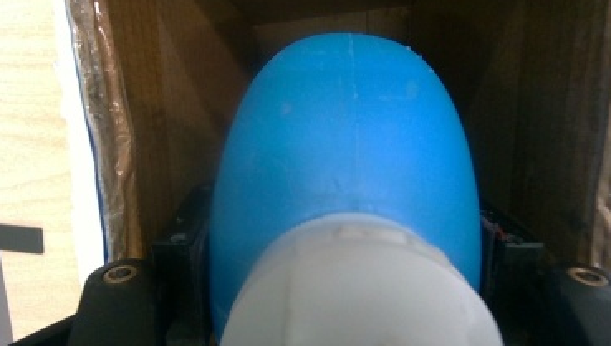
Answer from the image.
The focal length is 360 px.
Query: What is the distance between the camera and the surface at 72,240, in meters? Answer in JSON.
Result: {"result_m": 0.273}
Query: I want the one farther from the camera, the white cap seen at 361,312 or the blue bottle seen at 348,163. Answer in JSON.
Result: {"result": "blue bottle"}
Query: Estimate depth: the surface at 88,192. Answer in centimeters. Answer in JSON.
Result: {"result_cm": 25.9}
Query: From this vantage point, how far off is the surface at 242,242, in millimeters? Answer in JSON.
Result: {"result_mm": 73}
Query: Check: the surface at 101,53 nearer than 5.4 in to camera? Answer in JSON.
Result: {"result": true}
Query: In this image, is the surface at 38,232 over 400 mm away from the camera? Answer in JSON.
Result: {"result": false}
